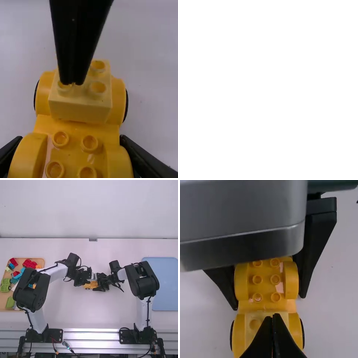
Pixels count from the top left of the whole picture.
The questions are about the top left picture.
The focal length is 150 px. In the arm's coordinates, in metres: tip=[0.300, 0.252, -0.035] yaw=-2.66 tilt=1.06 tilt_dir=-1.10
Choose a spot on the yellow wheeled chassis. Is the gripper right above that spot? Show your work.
Yellow wheeled chassis: pixel (75, 128)
Where the gripper would land: (70, 144)
Error right in the image ≈ 0.003 m
Error up in the image ≈ 0.005 m
Image right, in the arm's axes = (cos(yaw), sin(yaw)) = (cos(-2.66), sin(-2.66)) = (-0.886, -0.463)
Image up, in the arm's axes = (-sin(yaw), cos(yaw)) = (0.463, -0.886)
Move = error right × image right + error up × image up = 0.003 × (-0.886, -0.463) + 0.005 × (0.463, -0.886) = (0.000, -0.006) m
Goal = tip + move = (0.300, 0.252) + (0.000, -0.006) = (0.300, 0.246) m
Length of the move = √(0.000² + (-0.006)²) = 0.006 m
Lined up (within 0.02 m)? 0.006 < 0.02, so yes
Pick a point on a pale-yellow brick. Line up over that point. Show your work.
Pale-yellow brick: pixel (80, 110)
Where the gripper would land: (70, 144)
Error right in the image ≈ 0.005 m
Error up in the image ≈ 0.009 m
Image right, in the arm's axes = (cos(yaw), sin(yaw)) = (cos(-2.66), sin(-2.66)) = (-0.886, -0.463)
Image up, in the arm's axes = (-sin(yaw), cos(yaw)) = (0.463, -0.886)
Move = error right × image right + error up × image up = 0.005 × (-0.886, -0.463) + 0.009 × (0.463, -0.886) = (0.000, -0.010) m
Goal = tip + move = (0.300, 0.252) + (0.000, -0.010) = (0.300, 0.242) m
Length of the move = √(0.000² + (-0.010)²) = 0.010 m
Lined up already (within 0.02 m)? 0.010 < 0.02, so yes
